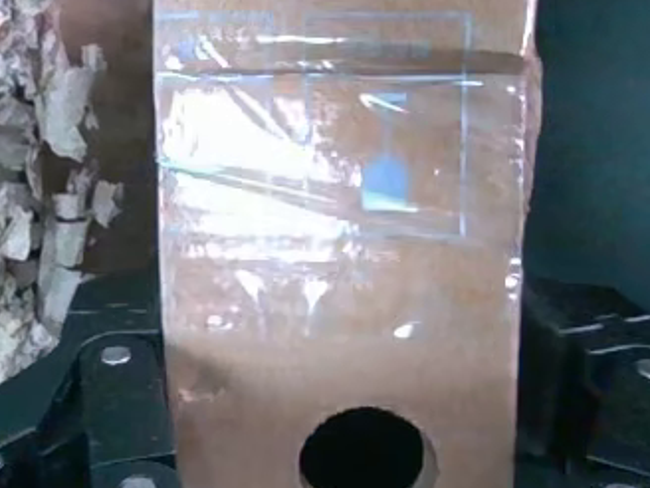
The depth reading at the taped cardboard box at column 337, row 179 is 0.119 m.
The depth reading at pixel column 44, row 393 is 0.112 m.
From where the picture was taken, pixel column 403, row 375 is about 0.126 m away.
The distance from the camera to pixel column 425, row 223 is 0.121 m.
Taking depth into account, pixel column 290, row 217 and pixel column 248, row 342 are 0.020 m apart.
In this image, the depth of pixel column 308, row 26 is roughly 0.115 m.
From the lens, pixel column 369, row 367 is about 0.125 m away.
